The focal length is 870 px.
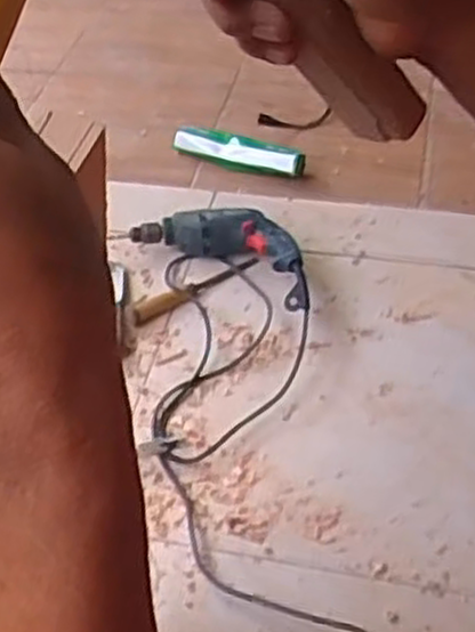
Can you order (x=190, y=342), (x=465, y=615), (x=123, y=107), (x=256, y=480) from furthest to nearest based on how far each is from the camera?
1. (x=123, y=107)
2. (x=190, y=342)
3. (x=256, y=480)
4. (x=465, y=615)

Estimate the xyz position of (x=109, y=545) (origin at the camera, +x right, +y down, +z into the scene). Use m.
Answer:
(-0.035, 0.062, 0.244)

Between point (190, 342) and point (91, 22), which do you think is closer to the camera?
point (190, 342)

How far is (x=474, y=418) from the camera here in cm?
109.8

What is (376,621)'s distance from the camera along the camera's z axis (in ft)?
3.090

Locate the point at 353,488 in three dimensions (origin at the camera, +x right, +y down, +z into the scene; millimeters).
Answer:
(135, 199, 1044)

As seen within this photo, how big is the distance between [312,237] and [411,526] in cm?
49.2

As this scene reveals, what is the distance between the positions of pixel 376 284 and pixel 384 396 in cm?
19.7

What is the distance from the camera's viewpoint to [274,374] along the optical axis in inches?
46.08

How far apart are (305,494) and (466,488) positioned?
18.4 cm

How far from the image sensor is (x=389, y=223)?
1.311 meters

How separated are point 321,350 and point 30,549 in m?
0.971

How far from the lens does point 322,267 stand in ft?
4.253

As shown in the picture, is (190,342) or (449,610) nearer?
(449,610)

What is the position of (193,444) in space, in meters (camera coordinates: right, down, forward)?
(-0.054, 0.156, 1.096)

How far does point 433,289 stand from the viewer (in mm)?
1257

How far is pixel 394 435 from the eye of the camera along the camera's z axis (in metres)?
1.091

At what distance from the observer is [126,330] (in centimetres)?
122.4

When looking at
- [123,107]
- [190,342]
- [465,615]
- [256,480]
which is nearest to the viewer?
[465,615]

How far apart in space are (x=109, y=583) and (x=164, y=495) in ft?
2.690

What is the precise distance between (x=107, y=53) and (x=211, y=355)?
2.883 ft

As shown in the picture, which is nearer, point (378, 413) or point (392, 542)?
point (392, 542)

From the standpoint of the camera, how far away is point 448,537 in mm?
998
